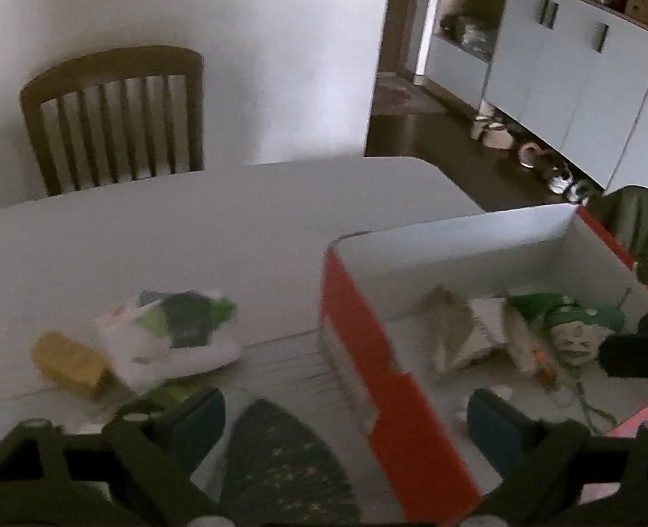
Which one is less deep in the scene, the box @ [391, 404] or the yellow-brown packet @ [71, 364]?
box
Which one is less deep in the scene, the spot at [39, 375] or the spot at [543, 219]?
spot at [39, 375]
Which one is less deep in the scene, the spot at [286, 142] or the spot at [573, 117]?
spot at [286, 142]
Which one is less deep in the scene, the spot at [647, 48] or the spot at [451, 360]?
spot at [451, 360]
Estimate depth: the spot at [508, 230]. Report lengths in millimetres. Just the number.
428
